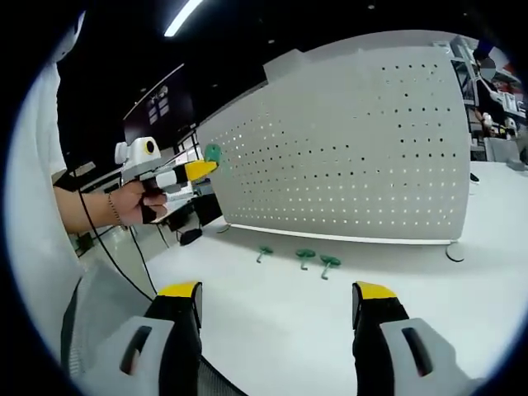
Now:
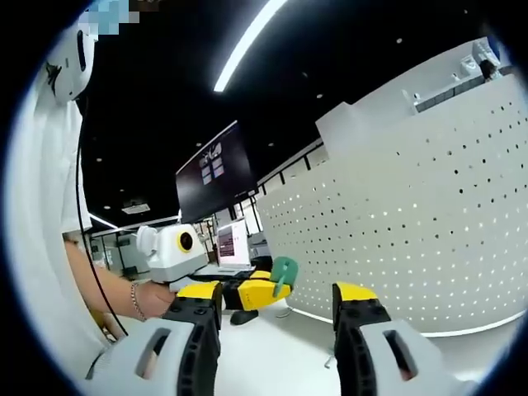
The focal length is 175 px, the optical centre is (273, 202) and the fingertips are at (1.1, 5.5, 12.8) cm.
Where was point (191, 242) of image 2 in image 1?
[153, 148]
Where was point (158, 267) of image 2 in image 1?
[132, 166]
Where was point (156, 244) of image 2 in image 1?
[129, 153]
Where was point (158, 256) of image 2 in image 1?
[132, 159]
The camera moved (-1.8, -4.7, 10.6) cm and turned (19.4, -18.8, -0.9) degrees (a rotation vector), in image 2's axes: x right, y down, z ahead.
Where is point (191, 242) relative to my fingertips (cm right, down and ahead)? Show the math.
Same point in image 1: (153, 148)
Lens distortion: too large to triangulate
Depth by eye ≈ 20.4 cm
Right of the camera ≈ -10.6 cm
Down from the camera ≈ 5.2 cm
Offset = (right, down, depth) - fingertips = (-10.6, 5.2, 20.4) - (1.1, 5.5, 12.8) = (-11.7, -0.3, 7.6) cm
Would closing now pinch that exact spot? no
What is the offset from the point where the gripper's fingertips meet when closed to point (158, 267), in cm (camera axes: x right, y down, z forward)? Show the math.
Same point in image 1: (132, 166)
Lens distortion: too large to triangulate
Depth by eye ≈ 16.1 cm
Right of the camera ≈ -13.4 cm
Down from the camera ≈ 7.6 cm
Offset = (right, down, depth) - fingertips = (-13.4, 7.6, 16.1) - (1.1, 5.5, 12.8) = (-14.5, 2.1, 3.3) cm
Would closing now pinch that exact spot? no
